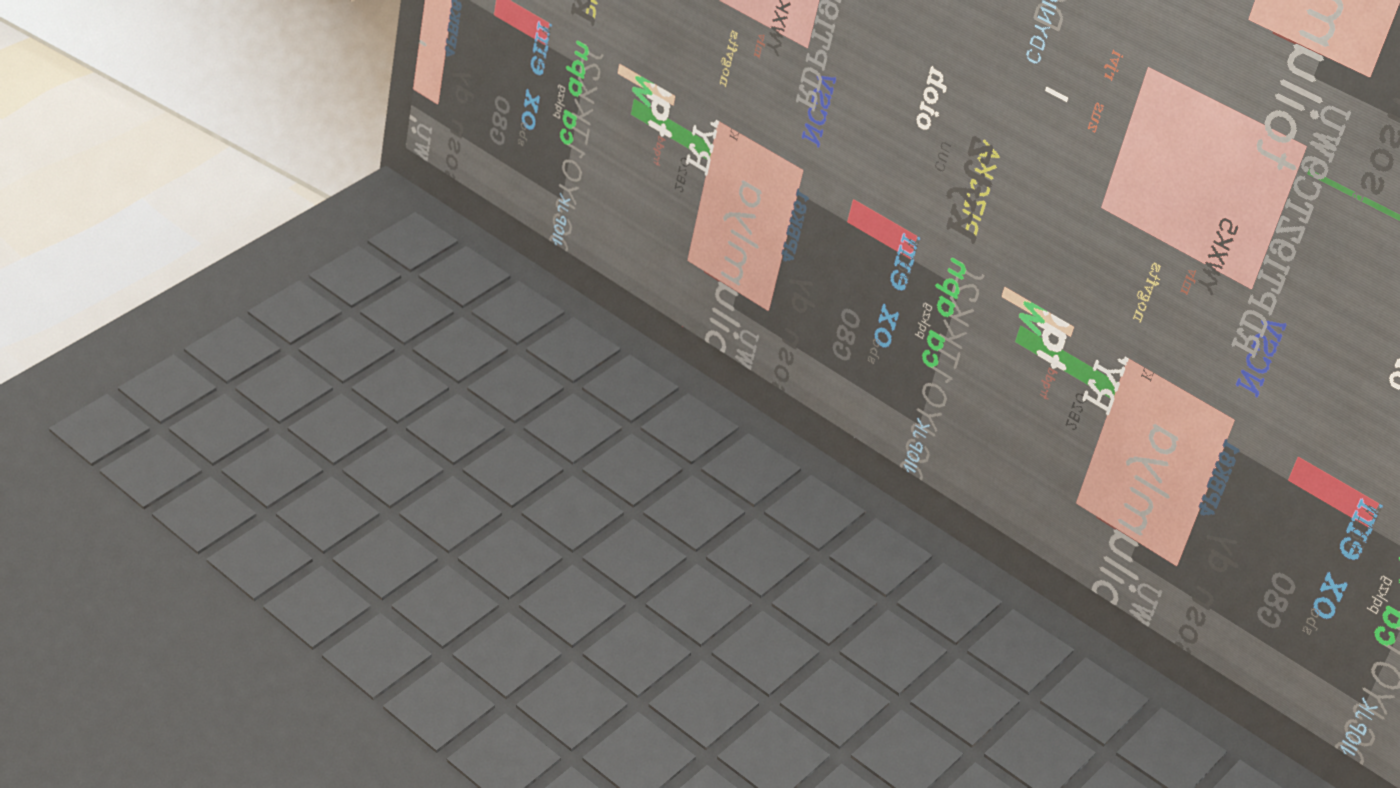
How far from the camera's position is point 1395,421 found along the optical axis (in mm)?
407

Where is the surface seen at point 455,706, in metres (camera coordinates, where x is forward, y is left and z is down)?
(0.447, 0.050, 0.063)

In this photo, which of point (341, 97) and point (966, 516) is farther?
point (341, 97)

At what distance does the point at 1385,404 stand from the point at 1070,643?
92 mm

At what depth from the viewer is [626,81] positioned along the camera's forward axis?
1.671ft

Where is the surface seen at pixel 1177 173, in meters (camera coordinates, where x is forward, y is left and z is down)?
(0.421, -0.091, -0.042)

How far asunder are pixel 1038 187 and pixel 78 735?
0.221 m

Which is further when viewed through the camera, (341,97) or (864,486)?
(341,97)

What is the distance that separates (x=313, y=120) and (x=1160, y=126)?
10.74 inches

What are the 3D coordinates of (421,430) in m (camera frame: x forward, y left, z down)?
(0.505, 0.064, 0.008)

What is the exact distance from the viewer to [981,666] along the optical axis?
0.461 metres

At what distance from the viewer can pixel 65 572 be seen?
47.1 cm

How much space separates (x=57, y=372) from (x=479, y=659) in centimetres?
13.4

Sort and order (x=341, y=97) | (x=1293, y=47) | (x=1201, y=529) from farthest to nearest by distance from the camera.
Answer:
(x=341, y=97) → (x=1201, y=529) → (x=1293, y=47)

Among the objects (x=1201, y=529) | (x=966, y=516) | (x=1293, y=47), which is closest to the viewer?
(x=1293, y=47)

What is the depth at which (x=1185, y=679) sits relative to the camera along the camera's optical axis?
0.458m

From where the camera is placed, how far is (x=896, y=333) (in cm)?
47.9

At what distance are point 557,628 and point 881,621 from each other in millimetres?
69

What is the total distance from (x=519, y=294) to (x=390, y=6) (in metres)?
0.151

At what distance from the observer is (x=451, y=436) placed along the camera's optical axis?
50.4cm

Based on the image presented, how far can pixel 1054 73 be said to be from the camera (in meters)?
0.432

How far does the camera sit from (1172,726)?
45.0 cm
